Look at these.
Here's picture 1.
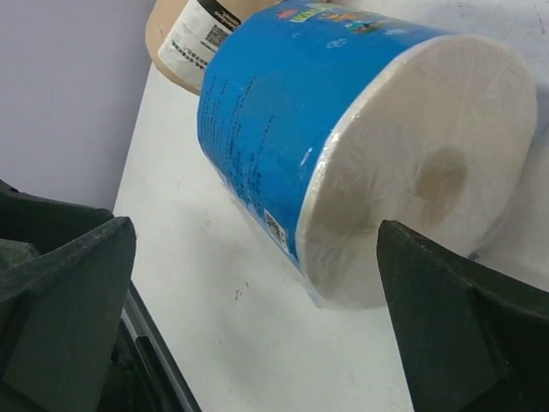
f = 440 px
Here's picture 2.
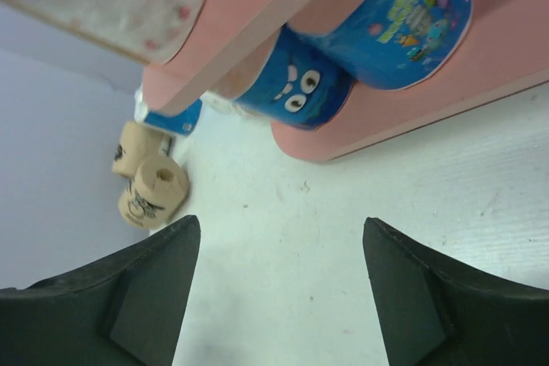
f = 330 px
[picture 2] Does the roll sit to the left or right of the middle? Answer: Left.
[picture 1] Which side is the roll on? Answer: Right.
